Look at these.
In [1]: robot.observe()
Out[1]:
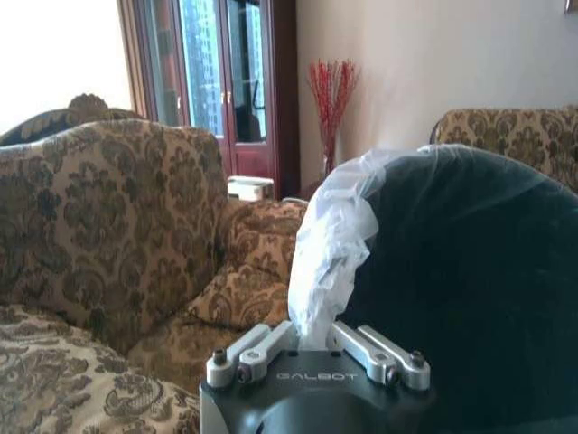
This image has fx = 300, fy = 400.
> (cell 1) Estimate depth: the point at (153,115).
approximately 2.86 m
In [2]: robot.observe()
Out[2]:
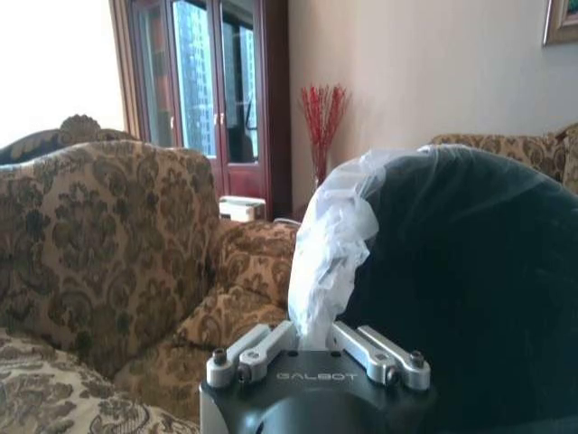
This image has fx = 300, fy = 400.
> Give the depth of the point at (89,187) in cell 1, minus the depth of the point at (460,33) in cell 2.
-1.13 m
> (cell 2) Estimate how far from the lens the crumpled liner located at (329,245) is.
approximately 0.17 m
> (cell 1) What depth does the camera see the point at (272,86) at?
approximately 2.25 m
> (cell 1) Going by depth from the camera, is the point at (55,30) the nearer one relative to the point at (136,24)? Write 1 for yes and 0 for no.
1
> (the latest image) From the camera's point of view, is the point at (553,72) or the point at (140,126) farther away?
the point at (140,126)
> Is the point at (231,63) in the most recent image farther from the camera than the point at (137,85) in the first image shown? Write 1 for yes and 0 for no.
0
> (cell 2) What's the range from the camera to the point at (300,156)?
approximately 2.68 m
